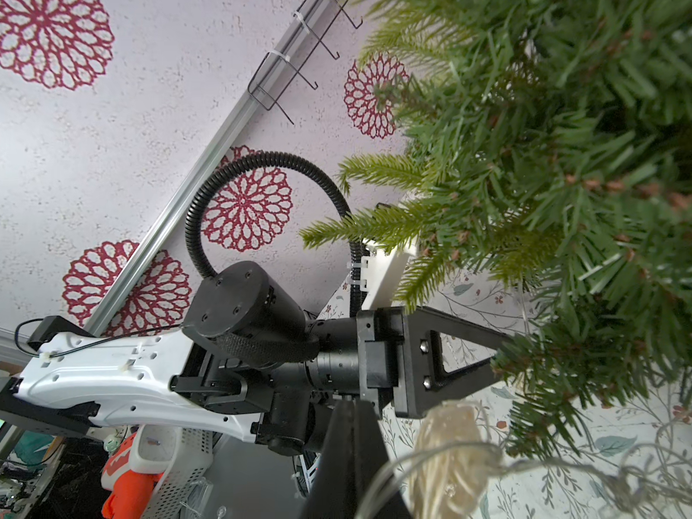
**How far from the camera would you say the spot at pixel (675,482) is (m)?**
0.225 meters or so.

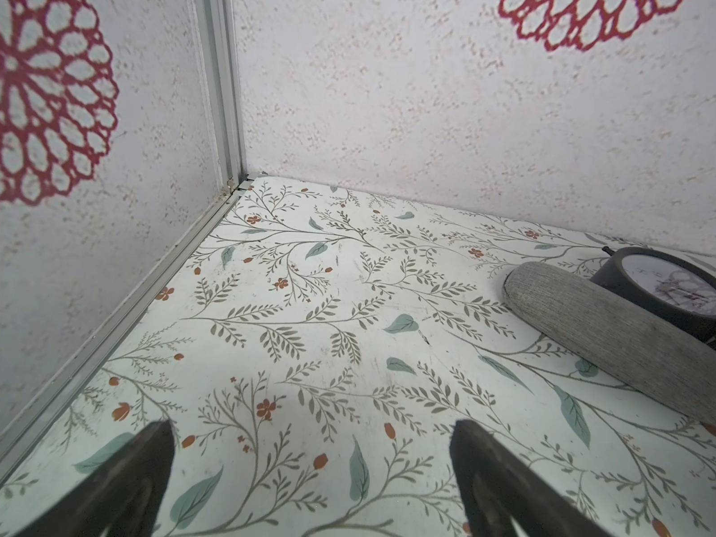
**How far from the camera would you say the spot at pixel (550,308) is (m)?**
0.275 meters or so.

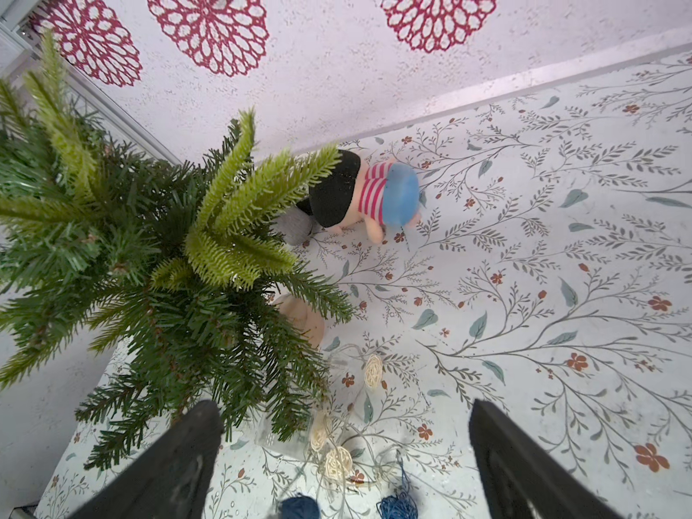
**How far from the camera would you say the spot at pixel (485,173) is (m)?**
0.423 meters or so.

